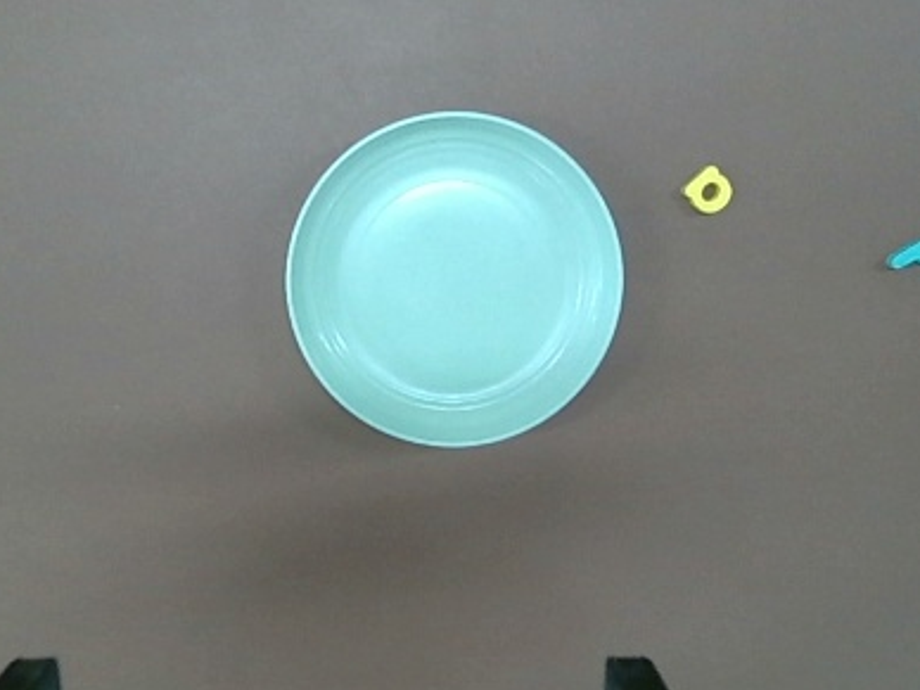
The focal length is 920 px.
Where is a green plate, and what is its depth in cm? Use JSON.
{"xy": [458, 259], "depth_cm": 55.5}
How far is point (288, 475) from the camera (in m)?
0.579
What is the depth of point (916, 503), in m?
0.590
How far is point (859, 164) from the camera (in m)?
0.558
